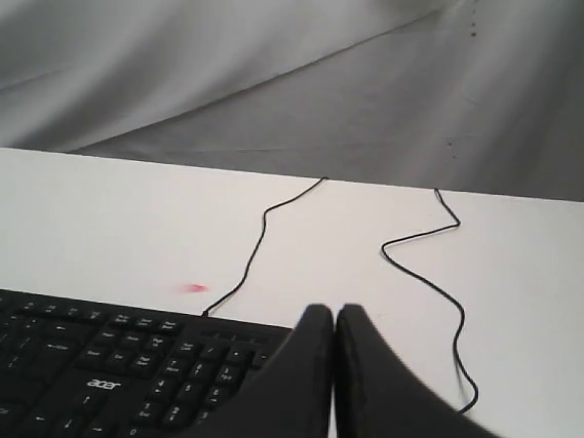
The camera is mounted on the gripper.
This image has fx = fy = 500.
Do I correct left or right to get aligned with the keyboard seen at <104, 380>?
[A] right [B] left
B
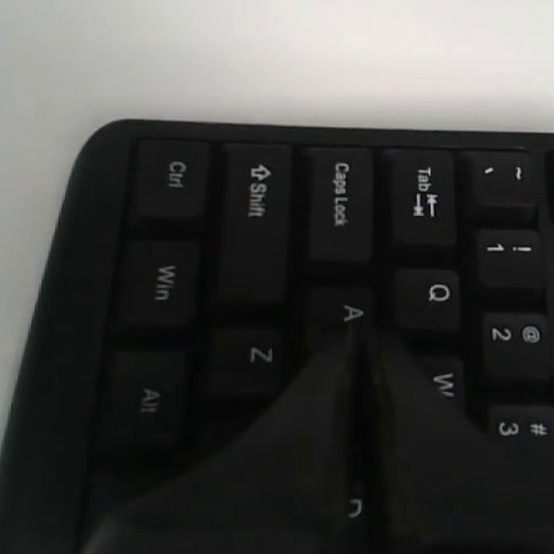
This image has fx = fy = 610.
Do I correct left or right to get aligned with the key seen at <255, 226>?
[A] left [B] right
A
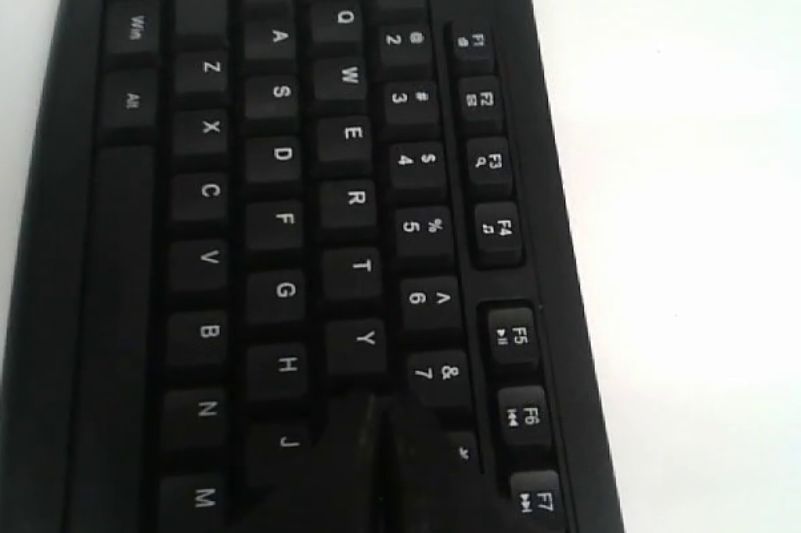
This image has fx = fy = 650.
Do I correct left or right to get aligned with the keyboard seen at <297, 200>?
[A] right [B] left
B
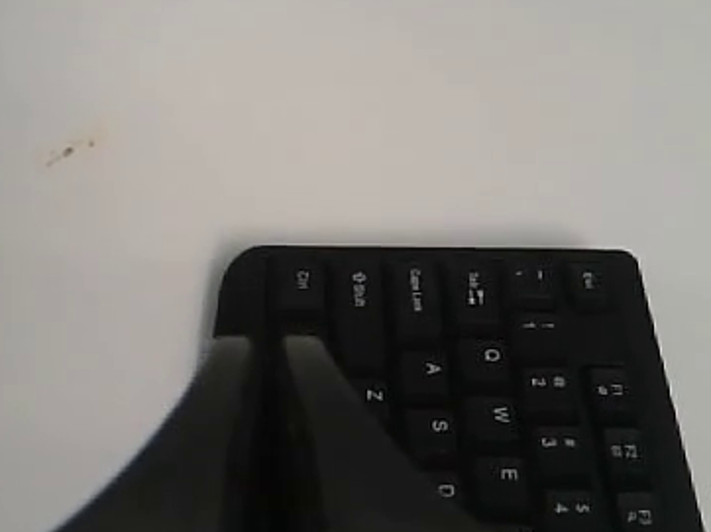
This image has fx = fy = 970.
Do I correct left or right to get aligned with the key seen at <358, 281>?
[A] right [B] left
A
